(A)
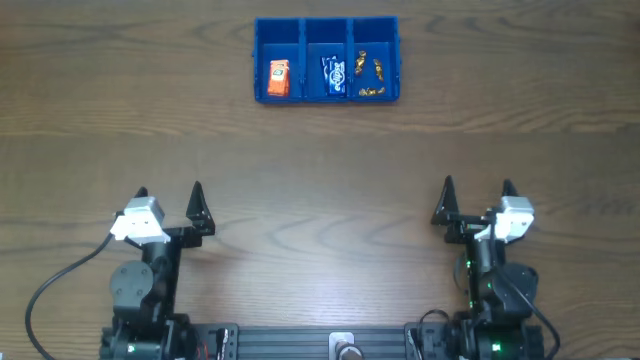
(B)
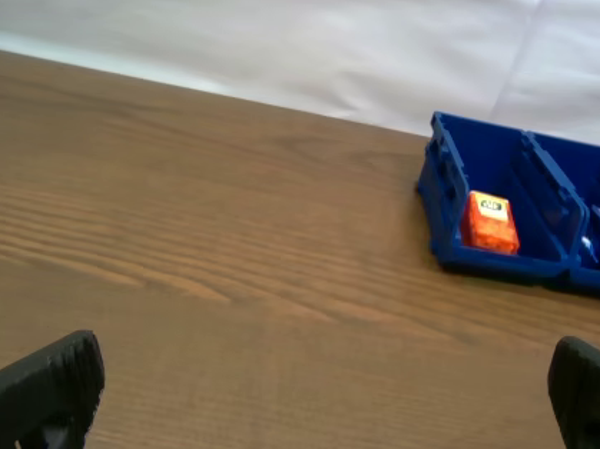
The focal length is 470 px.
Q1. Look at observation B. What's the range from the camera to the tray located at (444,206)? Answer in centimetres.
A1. The camera is 39.6 cm from the tray located at (444,206).

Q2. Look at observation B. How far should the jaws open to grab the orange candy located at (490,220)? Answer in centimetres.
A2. Maybe 4.4 cm.

